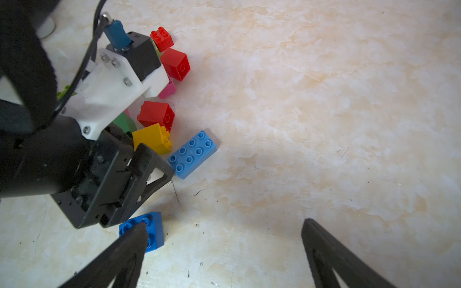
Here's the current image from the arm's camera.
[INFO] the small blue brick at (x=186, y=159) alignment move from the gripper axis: 53 mm left, then 33 mm down
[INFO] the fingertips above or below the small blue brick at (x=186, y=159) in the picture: below
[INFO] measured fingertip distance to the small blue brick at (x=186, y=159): 136 mm
